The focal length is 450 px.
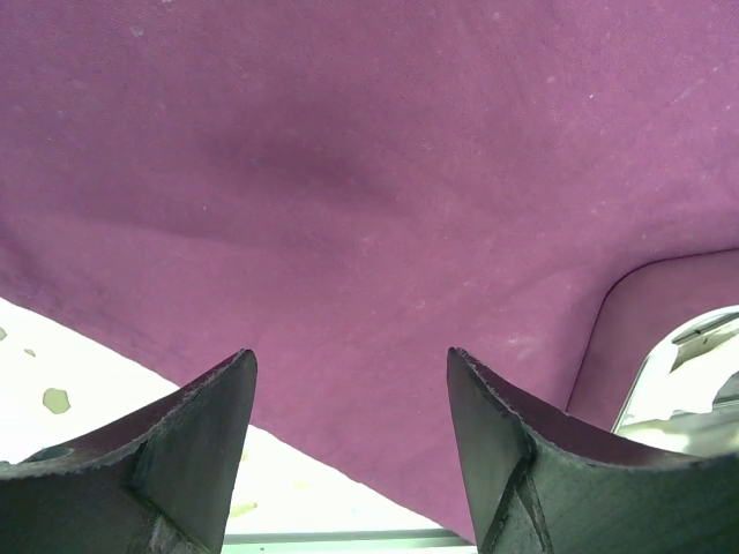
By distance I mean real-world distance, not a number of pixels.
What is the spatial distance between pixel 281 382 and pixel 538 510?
0.593 feet

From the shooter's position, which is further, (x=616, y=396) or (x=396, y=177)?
(x=616, y=396)

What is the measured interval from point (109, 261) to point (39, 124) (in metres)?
0.06

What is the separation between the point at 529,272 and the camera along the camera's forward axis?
0.709 feet

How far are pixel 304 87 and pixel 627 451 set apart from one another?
0.14 m

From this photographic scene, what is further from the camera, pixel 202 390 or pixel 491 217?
pixel 491 217

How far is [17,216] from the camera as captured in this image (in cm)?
16.1

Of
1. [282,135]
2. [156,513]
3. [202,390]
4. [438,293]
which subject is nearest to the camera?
[156,513]

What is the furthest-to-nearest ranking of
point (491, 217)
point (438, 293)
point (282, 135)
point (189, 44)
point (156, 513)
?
point (438, 293), point (491, 217), point (282, 135), point (189, 44), point (156, 513)

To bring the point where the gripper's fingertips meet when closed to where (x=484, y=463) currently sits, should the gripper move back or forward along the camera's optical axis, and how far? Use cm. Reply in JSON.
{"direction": "back", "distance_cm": 4.6}

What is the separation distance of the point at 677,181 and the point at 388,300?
0.14 m

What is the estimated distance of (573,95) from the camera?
16.6cm

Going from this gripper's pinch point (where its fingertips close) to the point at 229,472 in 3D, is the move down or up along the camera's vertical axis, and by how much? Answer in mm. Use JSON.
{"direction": "down", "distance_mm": 26}

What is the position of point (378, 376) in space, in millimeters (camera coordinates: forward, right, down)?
(244, 1, 52)

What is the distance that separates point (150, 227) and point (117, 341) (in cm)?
6.4

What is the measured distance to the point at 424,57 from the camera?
15.1 cm

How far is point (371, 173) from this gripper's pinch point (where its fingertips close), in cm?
7.0

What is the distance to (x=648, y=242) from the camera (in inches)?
8.50

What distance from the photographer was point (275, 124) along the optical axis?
0.16 metres

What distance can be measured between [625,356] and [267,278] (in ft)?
0.56

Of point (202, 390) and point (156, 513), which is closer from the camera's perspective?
point (156, 513)

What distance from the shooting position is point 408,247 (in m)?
0.20

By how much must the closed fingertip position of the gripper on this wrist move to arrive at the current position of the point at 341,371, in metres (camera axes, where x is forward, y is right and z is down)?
(0.089, -0.011, 0.023)

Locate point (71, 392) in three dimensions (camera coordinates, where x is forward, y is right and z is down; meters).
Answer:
(0.217, -0.150, 0.055)

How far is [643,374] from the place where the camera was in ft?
0.67

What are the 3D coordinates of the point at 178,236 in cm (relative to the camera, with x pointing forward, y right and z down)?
(17.6, -7.8, -1.8)

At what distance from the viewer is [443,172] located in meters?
0.18
